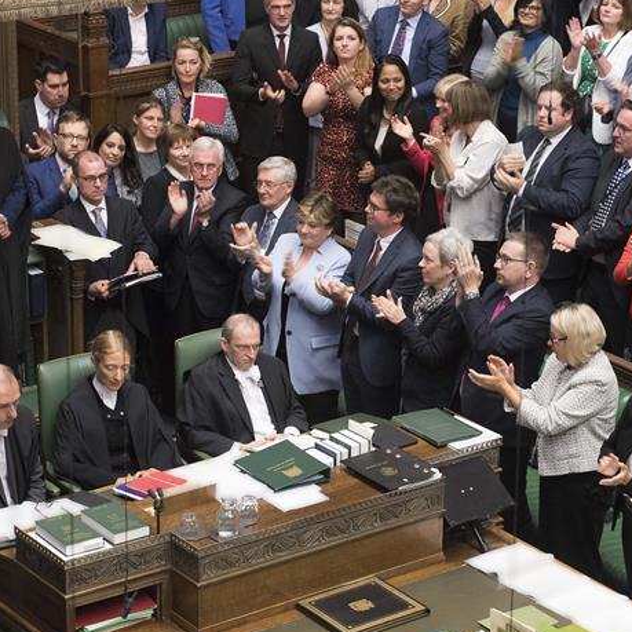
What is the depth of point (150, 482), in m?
6.008
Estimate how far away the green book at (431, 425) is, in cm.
655.9
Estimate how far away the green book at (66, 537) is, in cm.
557.4
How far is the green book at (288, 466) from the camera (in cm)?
610.2
